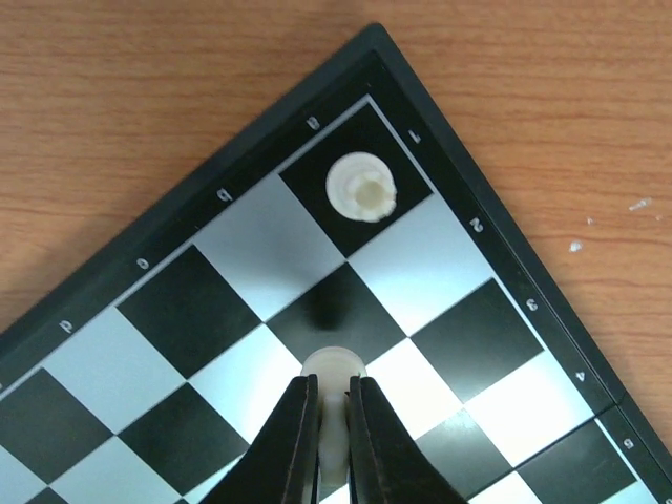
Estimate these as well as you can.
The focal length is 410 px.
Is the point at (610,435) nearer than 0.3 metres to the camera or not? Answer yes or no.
Yes

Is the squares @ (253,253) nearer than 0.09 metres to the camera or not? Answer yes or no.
No

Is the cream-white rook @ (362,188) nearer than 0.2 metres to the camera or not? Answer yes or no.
Yes

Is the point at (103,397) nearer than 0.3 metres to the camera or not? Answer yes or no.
Yes

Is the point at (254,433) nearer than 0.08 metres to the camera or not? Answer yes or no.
No

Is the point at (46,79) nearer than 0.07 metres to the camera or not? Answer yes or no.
No

